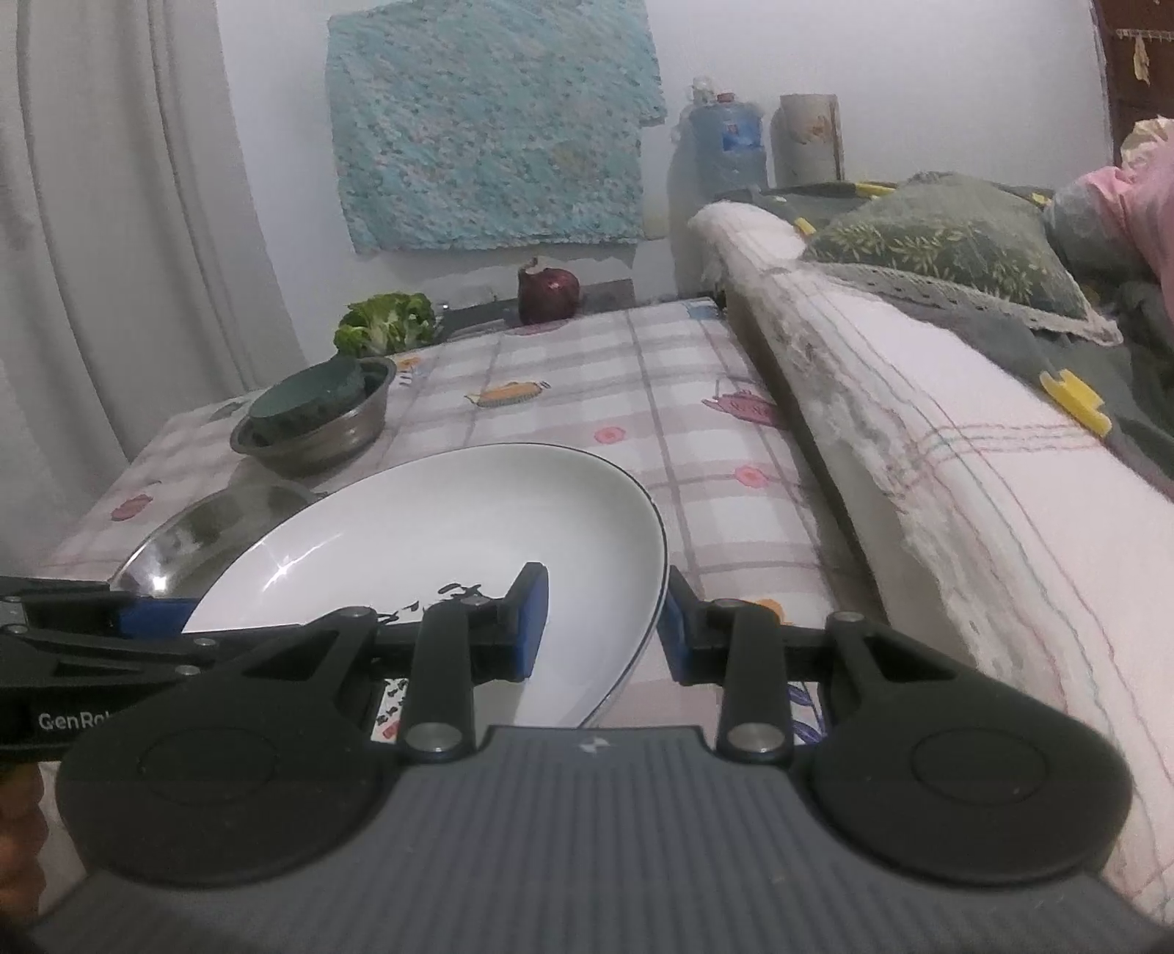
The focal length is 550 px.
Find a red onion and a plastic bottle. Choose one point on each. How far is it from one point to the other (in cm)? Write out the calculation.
Red onion: pixel (548, 296), depth ≈ 73.2 cm
Plastic bottle: pixel (727, 127), depth ≈ 159.8 cm
Difference in the image plane ≈ 102.9 cm
Depth difference = 159.8 - 73.2 = 86.6 cm
Total distance = √(difference in the image plane² + depth difference²) = √(102.9² + 86.6²) = 134.5 cm
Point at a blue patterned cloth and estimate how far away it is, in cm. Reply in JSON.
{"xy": [486, 124], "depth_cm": 181.9}
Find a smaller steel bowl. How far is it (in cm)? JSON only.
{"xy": [352, 432], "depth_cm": 40.9}
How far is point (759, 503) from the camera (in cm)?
30.2
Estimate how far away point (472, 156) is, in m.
1.882
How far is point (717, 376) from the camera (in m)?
0.444
